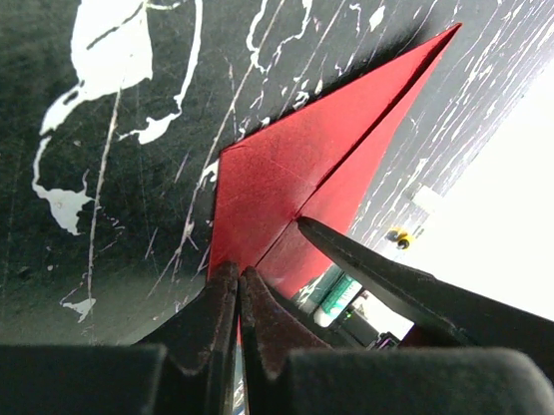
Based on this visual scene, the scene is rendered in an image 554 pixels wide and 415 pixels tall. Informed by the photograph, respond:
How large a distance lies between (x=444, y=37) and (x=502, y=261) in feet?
2.351

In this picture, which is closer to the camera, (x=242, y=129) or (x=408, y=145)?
(x=242, y=129)

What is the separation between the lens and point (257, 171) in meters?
0.115

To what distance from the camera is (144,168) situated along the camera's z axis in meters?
0.079

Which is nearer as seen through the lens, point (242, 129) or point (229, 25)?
point (229, 25)

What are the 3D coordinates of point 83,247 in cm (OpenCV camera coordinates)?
(-3.7, 0.8, 8.0)

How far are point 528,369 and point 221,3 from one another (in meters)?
0.063

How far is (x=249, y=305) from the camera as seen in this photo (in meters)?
0.100

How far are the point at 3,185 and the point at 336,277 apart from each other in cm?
35.1

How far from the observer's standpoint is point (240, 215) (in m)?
0.127

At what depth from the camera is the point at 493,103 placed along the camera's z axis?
429mm

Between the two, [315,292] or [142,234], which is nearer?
[142,234]

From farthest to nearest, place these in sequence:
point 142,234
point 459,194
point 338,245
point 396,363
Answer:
point 459,194, point 338,245, point 142,234, point 396,363

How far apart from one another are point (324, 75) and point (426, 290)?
8.1cm

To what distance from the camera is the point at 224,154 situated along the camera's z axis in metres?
0.097

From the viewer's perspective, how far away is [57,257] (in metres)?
0.076

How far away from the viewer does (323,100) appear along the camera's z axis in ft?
0.386

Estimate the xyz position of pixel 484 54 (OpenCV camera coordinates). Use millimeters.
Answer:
(114, -84, 247)

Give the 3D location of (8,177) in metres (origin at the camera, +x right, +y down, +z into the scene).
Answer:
(-0.038, -0.004, 0.057)

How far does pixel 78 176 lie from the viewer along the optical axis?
6.8cm

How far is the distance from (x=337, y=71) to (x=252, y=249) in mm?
68

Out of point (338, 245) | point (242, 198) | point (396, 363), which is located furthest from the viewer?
point (338, 245)

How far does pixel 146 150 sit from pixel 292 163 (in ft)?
0.198
